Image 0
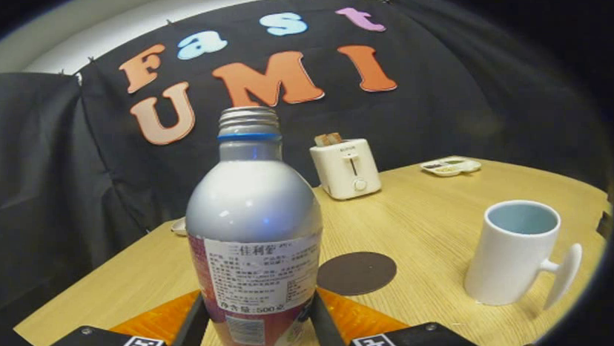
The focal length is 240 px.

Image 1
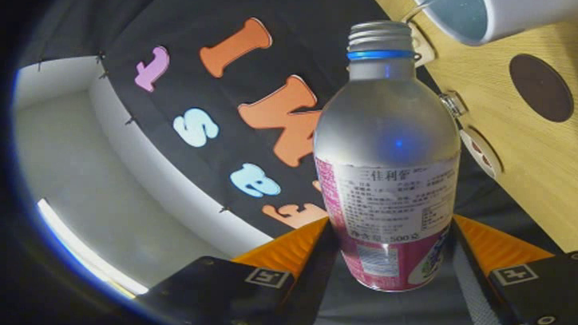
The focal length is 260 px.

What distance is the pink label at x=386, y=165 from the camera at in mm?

84 mm

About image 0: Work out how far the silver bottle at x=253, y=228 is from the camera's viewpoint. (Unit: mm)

86 mm

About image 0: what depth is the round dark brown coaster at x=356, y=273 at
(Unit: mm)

232 mm

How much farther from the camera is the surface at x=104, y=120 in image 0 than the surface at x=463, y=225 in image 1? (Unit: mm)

629 mm

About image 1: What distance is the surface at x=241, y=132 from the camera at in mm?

871 mm

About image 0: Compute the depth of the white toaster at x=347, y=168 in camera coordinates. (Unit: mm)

525 mm

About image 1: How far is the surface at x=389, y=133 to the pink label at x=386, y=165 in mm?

13 mm

